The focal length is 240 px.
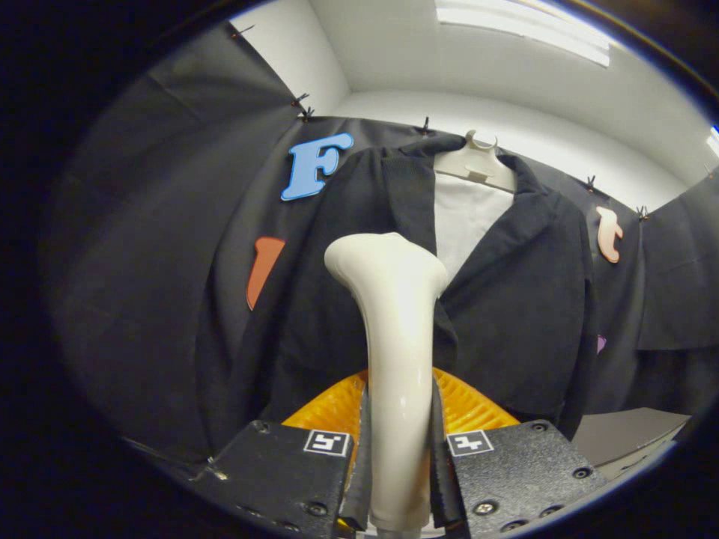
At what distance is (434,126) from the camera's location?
45.15 inches

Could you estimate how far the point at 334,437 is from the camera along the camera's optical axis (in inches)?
2.49

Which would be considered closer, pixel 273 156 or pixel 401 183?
pixel 401 183

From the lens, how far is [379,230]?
0.259 metres

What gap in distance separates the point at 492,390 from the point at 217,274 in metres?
0.795

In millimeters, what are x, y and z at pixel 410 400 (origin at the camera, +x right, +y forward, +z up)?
(20, 94, -69)

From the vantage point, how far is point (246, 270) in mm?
766

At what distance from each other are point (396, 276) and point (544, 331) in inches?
7.75

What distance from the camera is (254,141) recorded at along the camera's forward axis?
744 mm

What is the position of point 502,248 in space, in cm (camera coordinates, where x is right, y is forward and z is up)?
(14.7, 21.7, 2.6)

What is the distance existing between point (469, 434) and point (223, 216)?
2.847 ft

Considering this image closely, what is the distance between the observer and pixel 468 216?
0.853 feet

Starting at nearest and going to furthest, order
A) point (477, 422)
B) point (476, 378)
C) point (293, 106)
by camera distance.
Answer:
point (477, 422)
point (476, 378)
point (293, 106)

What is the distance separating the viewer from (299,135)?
91.5 cm

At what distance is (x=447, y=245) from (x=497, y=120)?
1.510 m

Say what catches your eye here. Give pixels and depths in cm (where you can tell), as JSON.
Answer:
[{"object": "white hanger", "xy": [475, 165]}, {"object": "dark jacket", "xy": [518, 299], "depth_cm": 20.9}, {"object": "cream garment steamer", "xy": [392, 314], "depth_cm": 12.1}]

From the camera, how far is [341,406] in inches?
3.73

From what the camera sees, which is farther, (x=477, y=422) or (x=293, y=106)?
(x=293, y=106)
